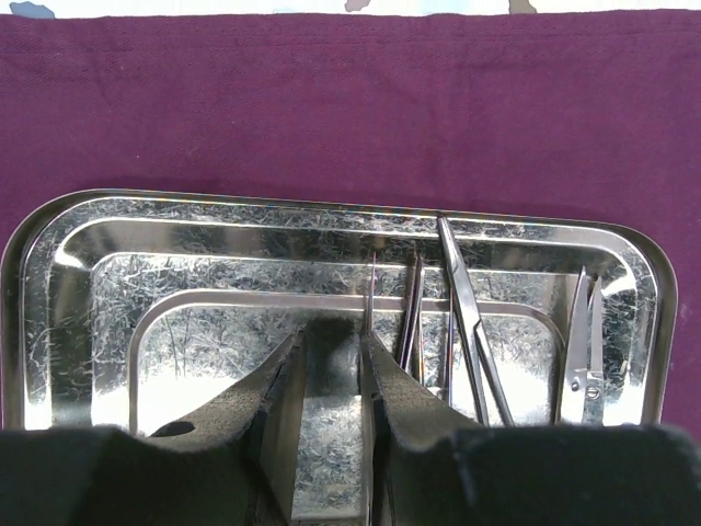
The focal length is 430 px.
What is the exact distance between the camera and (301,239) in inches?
6.24

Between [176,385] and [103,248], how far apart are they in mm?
57

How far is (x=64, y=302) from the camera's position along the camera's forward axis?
15.4 cm

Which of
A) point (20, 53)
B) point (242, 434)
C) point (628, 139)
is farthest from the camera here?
point (628, 139)

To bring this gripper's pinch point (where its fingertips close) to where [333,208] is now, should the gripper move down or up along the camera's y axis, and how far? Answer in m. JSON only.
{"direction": "up", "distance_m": 0.046}

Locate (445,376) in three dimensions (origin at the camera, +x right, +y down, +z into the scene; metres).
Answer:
(0.035, 0.044, 0.171)

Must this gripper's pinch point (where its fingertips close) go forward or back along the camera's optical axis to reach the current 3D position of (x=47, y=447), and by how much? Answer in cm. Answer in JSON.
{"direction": "back", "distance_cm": 11.6}

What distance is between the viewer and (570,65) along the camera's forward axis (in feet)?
0.530

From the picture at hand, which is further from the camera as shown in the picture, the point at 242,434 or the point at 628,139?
the point at 628,139

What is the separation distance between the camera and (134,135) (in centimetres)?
15.0

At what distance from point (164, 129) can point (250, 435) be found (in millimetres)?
122

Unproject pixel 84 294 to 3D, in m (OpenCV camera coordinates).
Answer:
(-0.100, 0.010, 0.155)

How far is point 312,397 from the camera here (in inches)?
6.57

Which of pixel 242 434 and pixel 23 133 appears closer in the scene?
pixel 242 434

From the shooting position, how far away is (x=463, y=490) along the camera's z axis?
0.120 feet

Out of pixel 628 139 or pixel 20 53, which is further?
pixel 628 139

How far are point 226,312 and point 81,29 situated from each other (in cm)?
11.0

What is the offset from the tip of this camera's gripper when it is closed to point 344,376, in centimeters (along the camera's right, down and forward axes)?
(0.3, 1.9, 1.9)

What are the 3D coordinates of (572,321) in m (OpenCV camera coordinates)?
(0.087, 0.022, 0.171)

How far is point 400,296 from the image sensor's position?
165 mm

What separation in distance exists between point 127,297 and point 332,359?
8.0 cm

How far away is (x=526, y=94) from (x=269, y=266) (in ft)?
0.384

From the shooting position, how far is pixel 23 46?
0.144 meters

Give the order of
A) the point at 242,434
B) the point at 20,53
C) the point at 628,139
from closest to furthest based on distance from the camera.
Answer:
the point at 242,434, the point at 20,53, the point at 628,139

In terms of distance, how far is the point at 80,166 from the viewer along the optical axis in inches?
5.87

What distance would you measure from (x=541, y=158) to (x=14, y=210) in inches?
7.64

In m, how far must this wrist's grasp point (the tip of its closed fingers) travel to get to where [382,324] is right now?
0.026
